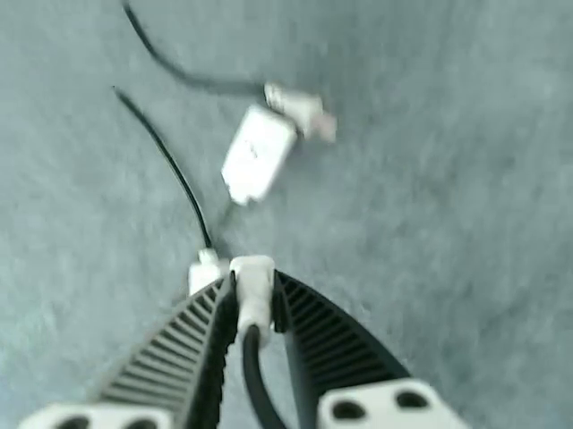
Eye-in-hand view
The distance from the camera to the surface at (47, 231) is 28.3 centimeters.
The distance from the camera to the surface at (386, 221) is 26.2 centimeters.
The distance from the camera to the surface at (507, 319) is 25.8 centimeters.
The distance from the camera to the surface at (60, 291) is 28.3 centimeters.
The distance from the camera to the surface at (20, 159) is 28.5 centimeters.
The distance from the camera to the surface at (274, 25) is 26.9 centimeters.
